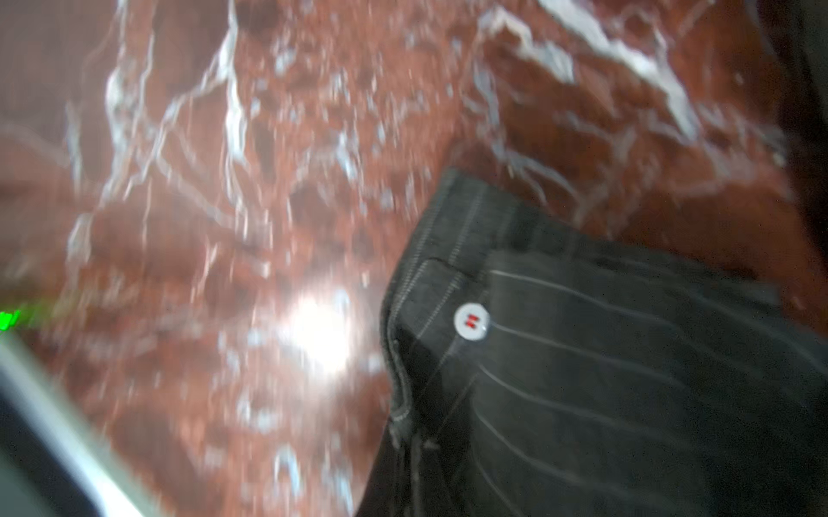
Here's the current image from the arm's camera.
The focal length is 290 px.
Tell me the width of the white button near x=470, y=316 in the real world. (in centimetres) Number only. 1.1
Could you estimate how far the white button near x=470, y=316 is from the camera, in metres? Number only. 0.097
